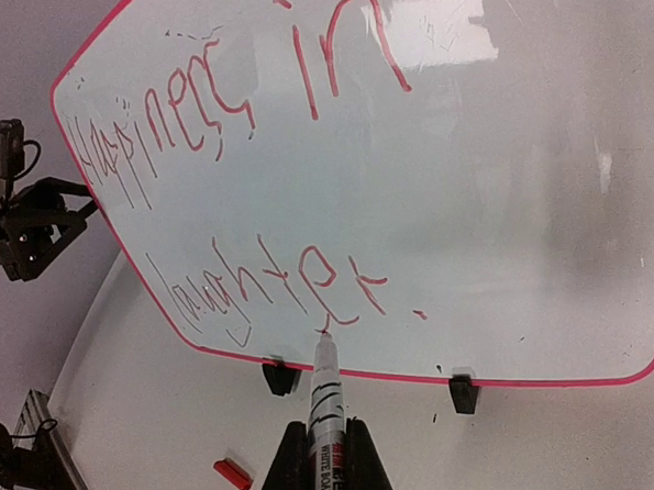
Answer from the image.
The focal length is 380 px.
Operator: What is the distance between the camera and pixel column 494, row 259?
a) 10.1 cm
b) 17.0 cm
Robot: b
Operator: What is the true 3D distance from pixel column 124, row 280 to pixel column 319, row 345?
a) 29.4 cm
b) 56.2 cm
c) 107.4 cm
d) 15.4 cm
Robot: b
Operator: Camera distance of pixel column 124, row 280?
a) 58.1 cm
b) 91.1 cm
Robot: a
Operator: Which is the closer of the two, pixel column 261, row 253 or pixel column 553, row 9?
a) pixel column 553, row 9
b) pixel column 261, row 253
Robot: a
